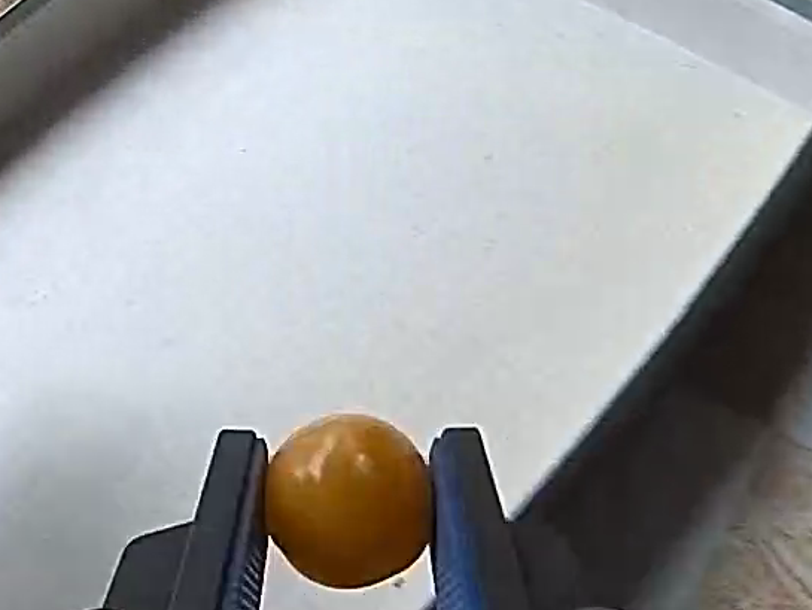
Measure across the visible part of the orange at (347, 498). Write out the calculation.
True span ≈ 2.2 cm
Edge pixels: (347, 415), (347, 588)
Span in pixels = 588 - 415 = 173 px
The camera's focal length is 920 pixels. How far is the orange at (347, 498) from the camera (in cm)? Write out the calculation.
Depth = focal length × true span / span in pixels = 920 × 2.2 / 173 = 11.7 cm
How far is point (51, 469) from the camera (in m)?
0.206
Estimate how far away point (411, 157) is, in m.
0.239
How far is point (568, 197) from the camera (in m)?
0.221
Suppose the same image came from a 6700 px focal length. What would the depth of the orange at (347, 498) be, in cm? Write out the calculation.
Depth = focal length × true span / span in pixels = 6700 × 2.2 / 173 = 85.2 cm
